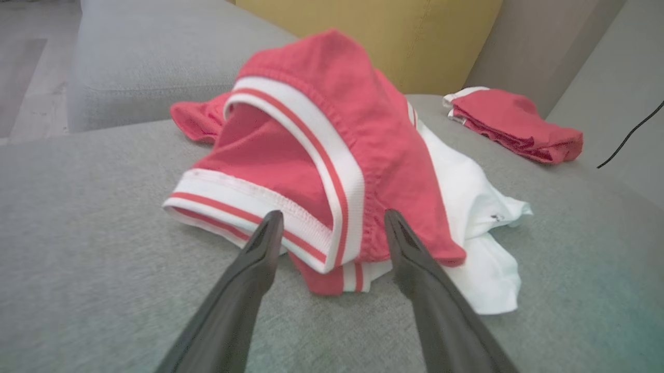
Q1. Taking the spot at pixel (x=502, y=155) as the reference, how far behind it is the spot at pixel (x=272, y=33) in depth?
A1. Just about 38.4 centimeters.

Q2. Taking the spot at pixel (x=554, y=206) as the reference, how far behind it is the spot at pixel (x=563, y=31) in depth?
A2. Just about 32.0 centimeters.

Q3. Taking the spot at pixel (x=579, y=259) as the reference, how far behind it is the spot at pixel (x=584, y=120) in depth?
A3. Just about 56.1 centimeters.

